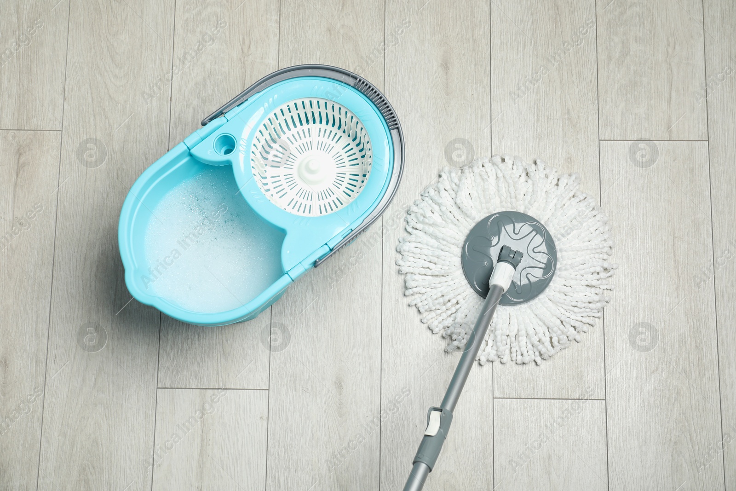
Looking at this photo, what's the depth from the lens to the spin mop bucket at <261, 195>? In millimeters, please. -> 1095 millimeters
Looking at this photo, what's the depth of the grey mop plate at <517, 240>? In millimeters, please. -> 1216 millimeters
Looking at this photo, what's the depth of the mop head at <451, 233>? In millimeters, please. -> 1229 millimeters
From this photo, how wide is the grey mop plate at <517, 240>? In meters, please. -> 0.155 meters
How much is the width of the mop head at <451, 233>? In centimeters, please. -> 36.4 centimeters
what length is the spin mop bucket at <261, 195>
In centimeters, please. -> 48.5 centimeters
